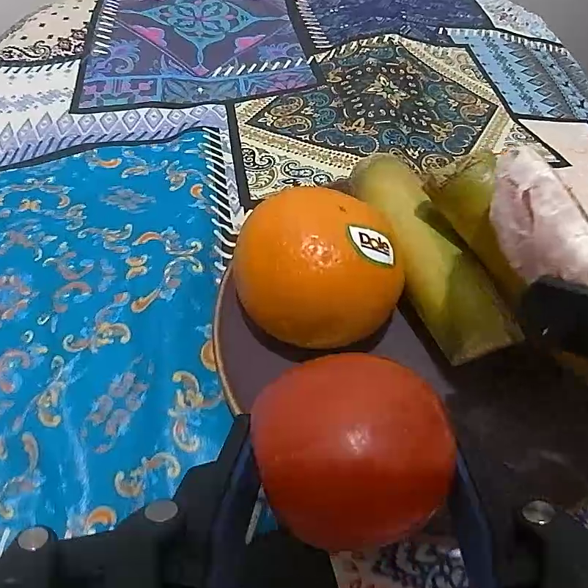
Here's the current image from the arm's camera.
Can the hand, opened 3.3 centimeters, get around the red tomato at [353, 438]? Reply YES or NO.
NO
